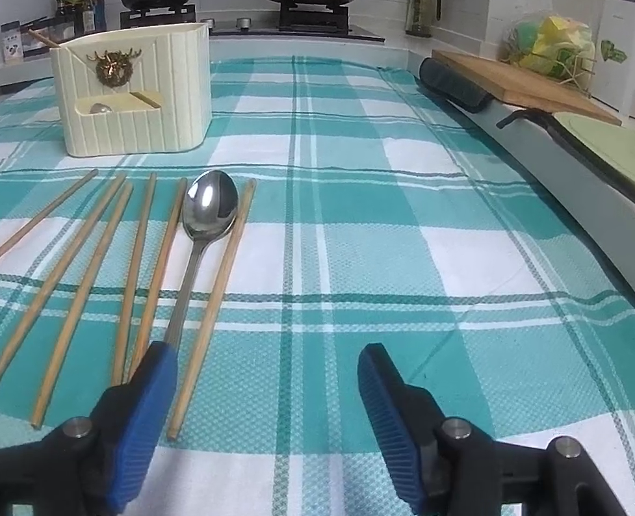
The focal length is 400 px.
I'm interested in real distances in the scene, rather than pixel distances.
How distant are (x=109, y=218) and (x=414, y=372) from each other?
0.236m

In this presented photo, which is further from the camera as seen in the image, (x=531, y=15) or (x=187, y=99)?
(x=531, y=15)

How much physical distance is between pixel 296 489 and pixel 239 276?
13.2 cm

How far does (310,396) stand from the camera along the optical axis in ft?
0.562

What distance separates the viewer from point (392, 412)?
90mm

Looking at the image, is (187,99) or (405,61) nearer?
(187,99)

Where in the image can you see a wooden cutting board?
(518,80)

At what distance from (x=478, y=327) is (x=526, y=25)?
0.792 meters

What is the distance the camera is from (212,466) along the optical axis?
5.42 inches

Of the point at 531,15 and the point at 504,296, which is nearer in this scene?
the point at 504,296

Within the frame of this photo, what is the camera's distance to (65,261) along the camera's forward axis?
0.724ft

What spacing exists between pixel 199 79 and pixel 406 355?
1.044 feet

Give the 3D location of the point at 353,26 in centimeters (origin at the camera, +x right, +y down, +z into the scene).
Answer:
(12.4, -66.7, 101.9)

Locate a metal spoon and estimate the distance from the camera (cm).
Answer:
(200,235), 25.5 cm

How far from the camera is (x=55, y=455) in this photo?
0.197ft

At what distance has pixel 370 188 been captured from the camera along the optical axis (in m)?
0.335

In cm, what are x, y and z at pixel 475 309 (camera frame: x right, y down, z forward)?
(9.4, 3.1, 22.4)

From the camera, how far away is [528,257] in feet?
0.886

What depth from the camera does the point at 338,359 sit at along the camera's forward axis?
0.190m
